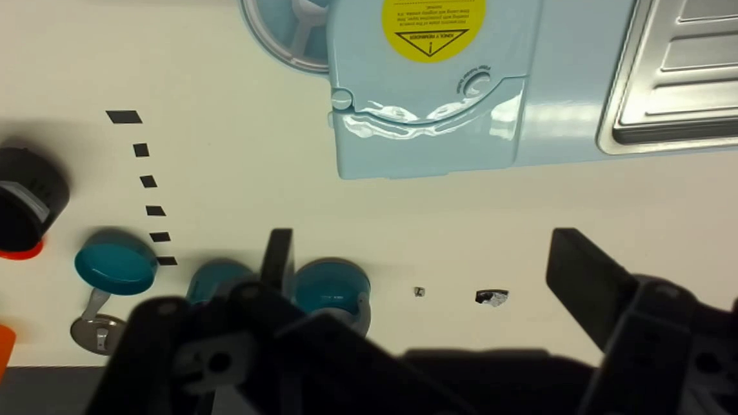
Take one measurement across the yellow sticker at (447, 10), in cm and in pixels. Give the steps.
Physical span ≈ 6.5 cm
Edge pixels: (382, 10), (485, 10)
Span in pixels = 485 - 382 = 103 px
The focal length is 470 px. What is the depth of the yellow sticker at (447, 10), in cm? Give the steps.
Depth = focal length × physical span / span in pixels = 470 × 6.5 / 103 = 29.7 cm
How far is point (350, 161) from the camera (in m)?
0.37
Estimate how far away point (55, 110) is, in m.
0.58
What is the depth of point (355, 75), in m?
0.33
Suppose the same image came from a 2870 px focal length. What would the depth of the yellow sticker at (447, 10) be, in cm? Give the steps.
Depth = focal length × physical span / span in pixels = 2870 × 6.5 / 103 = 181.1 cm
